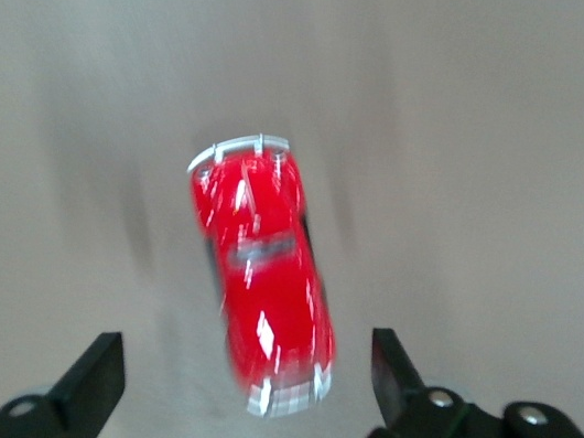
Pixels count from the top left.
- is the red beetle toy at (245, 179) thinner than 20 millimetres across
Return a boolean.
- false
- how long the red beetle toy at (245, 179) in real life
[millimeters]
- 130 millimetres
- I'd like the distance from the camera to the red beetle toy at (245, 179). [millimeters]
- 164 millimetres
